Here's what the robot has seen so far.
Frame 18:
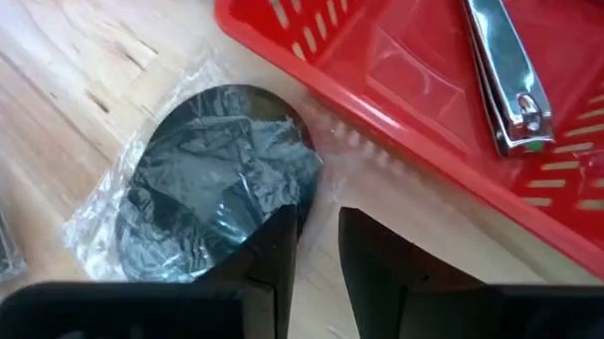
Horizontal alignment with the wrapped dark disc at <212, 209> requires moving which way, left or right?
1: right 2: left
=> 2
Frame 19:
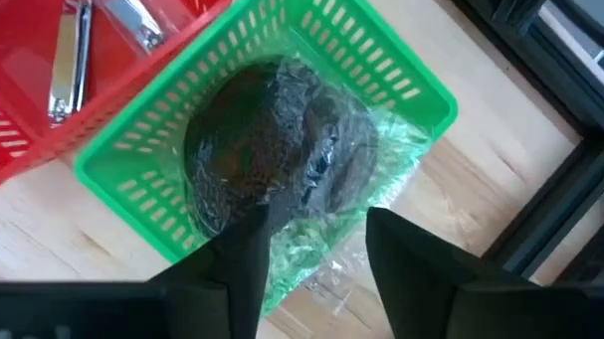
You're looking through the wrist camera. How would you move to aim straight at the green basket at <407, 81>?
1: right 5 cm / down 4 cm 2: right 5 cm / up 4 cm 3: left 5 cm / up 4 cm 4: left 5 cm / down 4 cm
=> 2
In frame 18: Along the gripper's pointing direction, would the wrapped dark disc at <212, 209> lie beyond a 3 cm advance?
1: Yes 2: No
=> 2
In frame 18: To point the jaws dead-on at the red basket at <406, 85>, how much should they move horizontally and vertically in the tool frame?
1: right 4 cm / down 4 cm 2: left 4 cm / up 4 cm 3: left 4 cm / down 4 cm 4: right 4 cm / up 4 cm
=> 4
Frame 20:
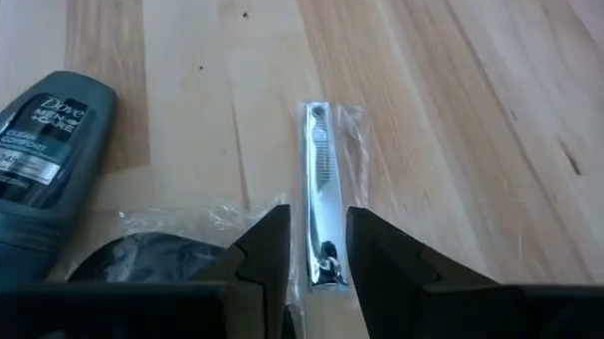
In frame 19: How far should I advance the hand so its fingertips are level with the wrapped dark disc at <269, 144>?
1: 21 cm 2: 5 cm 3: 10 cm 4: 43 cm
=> 2
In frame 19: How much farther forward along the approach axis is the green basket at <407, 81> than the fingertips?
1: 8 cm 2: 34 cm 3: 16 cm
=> 1
